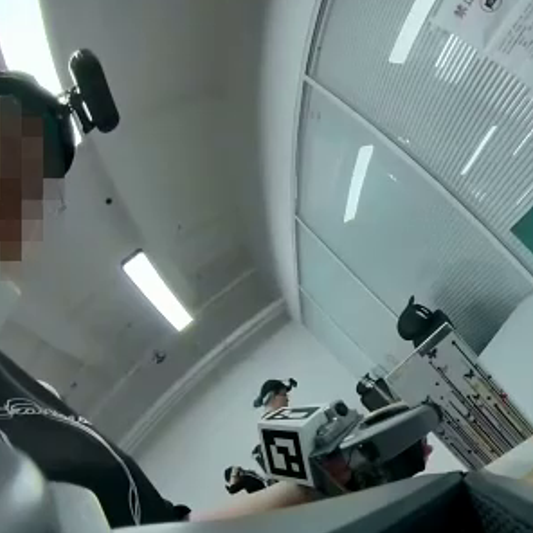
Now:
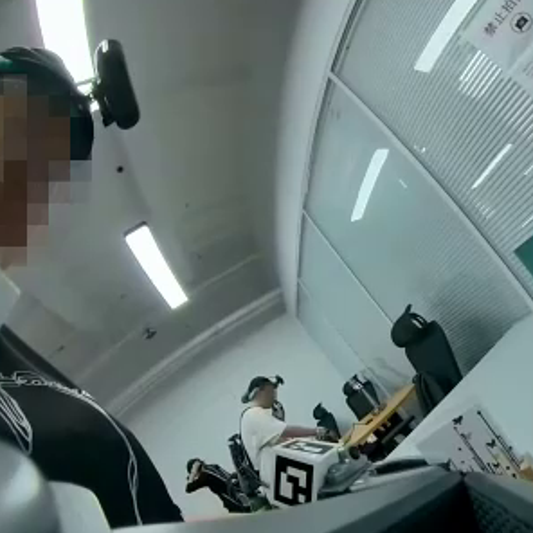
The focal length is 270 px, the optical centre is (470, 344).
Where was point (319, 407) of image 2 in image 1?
[335, 406]
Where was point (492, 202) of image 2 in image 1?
[483, 184]
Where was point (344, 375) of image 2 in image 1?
[356, 375]
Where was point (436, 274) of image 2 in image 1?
[435, 263]
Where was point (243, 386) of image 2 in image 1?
[256, 391]
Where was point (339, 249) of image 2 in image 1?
[336, 251]
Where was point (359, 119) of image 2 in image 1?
[340, 118]
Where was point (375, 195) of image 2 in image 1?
[365, 192]
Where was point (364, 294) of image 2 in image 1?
[367, 292]
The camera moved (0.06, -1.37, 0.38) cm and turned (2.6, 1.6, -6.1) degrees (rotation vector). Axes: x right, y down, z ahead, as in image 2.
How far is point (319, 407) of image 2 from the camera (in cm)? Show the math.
In image 1: (335, 406)
Lens distortion: too large to triangulate
Depth ≈ 348.1 cm
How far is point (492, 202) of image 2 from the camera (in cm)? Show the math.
In image 1: (483, 184)
Lens distortion: too large to triangulate
Depth ≈ 102.6 cm
